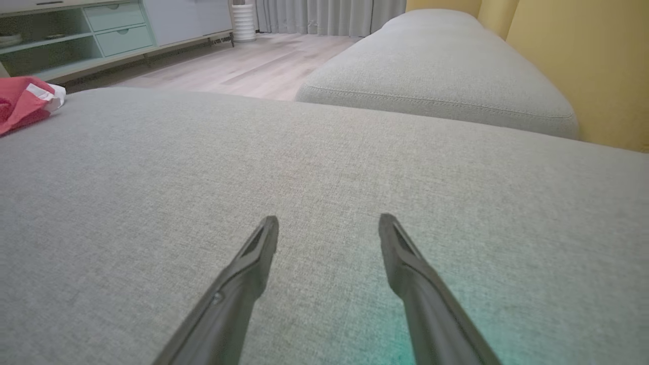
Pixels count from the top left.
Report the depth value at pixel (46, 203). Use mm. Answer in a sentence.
The camera sees pixel (46, 203) at a depth of 167 mm.
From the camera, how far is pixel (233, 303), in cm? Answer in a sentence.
Pixel (233, 303) appears at a camera distance of 7.0 cm.
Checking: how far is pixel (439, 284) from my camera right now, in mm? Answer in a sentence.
From the viewpoint of this photo, pixel (439, 284) is 73 mm away.
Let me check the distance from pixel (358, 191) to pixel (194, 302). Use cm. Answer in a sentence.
As the crow flies, pixel (358, 191) to pixel (194, 302) is 11.0 cm.
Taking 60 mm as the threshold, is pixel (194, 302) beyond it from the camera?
yep
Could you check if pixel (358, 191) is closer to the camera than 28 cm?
yep
